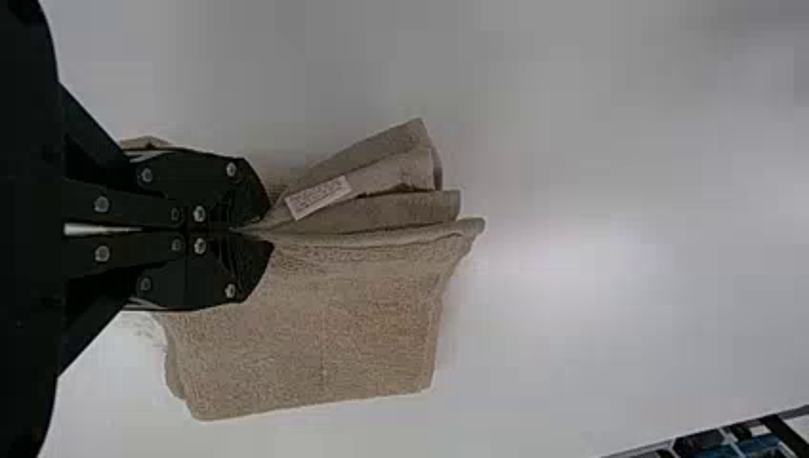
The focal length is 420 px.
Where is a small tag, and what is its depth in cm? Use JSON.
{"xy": [315, 197], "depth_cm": 19.8}
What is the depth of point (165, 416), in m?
0.338
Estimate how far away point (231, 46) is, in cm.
22.2
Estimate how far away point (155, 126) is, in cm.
23.4
